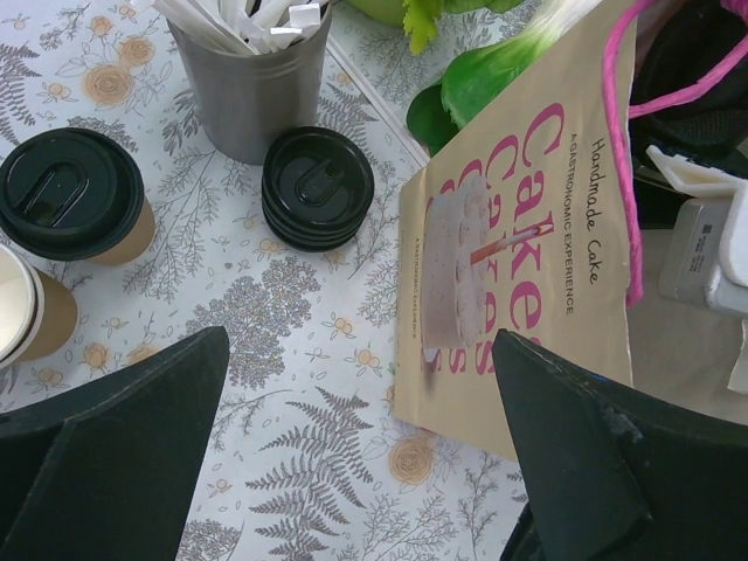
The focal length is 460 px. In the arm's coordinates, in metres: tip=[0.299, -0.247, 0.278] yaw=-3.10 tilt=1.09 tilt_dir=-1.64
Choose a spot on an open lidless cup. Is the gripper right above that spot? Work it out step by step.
Open lidless cup: pixel (21, 310)
Going straight down, the gripper lands at: (307, 364)
Gap right in the image ~ -0.179 m
Gap up in the image ~ 0.026 m
Image right, in the arm's axes = (cos(yaw), sin(yaw)) = (cos(-3.10), sin(-3.10)) = (-0.999, -0.042)
Image up, in the arm's axes = (-sin(yaw), cos(yaw)) = (0.042, -0.999)
Move = gap right * image right + gap up * image up = -0.179 * (-0.999, -0.042) + 0.026 * (0.042, -0.999) = (0.180, -0.018) m
Target = tip + move = (0.299, -0.247) + (0.180, -0.018) = (0.479, -0.265) m
Length of the move = sqrt(0.180**2 + (-0.018)**2) = 0.181 m
Lined up (within 0.02 m)? 0.181 >= 0.02, so no
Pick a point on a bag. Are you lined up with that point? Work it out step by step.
Bag: pixel (525, 234)
Going straight down, the gripper lands at: (307, 364)
Gap right in the image ~ 0.090 m
Gap up in the image ~ 0.057 m
Image right, in the arm's axes = (cos(yaw), sin(yaw)) = (cos(-3.10), sin(-3.10)) = (-0.999, -0.042)
Image up, in the arm's axes = (-sin(yaw), cos(yaw)) = (0.042, -0.999)
Move = gap right * image right + gap up * image up = 0.090 * (-0.999, -0.042) + 0.057 * (0.042, -0.999) = (-0.088, -0.061) m
Target = tip + move = (0.299, -0.247) + (-0.088, -0.061) = (0.211, -0.308) m
Length of the move = sqrt((-0.088)**2 + (-0.061)**2) = 0.107 m
Lined up (within 0.02 m)? 0.107 >= 0.02, so no
